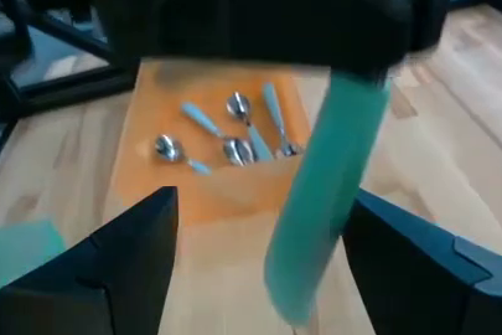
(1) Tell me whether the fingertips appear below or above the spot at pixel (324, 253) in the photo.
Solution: Above
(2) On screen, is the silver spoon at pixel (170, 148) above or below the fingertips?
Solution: Above
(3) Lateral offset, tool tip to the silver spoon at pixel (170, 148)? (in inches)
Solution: Left: 3.2 in
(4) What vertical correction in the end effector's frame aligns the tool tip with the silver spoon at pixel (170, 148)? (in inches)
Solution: Down: 4.7 in
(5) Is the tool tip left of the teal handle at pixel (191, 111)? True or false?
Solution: False
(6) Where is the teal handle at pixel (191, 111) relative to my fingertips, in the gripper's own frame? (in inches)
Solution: Left: 2.4 in, down: 3.7 in, forward: 16.1 in
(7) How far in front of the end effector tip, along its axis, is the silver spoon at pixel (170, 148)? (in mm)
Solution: 343 mm
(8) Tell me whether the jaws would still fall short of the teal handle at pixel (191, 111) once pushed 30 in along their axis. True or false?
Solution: False
